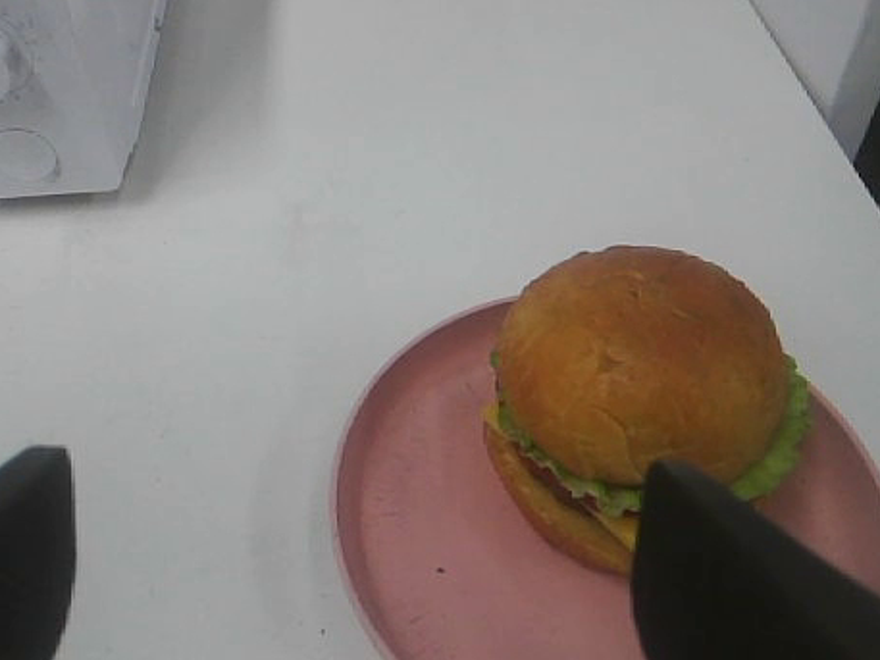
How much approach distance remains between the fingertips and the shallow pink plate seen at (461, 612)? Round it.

0.19 m

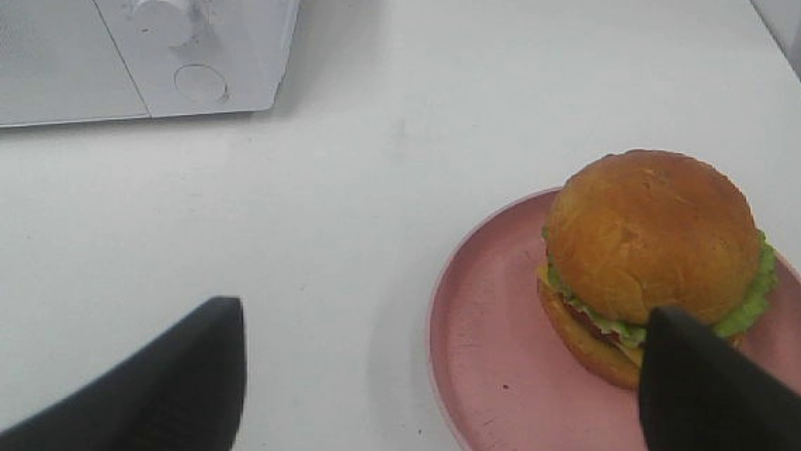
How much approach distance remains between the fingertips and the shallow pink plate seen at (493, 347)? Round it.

0.23 m

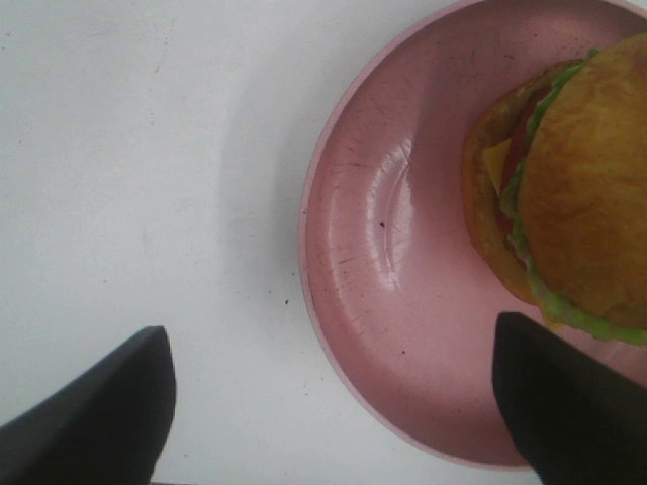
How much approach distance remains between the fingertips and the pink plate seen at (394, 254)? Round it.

0.11 m

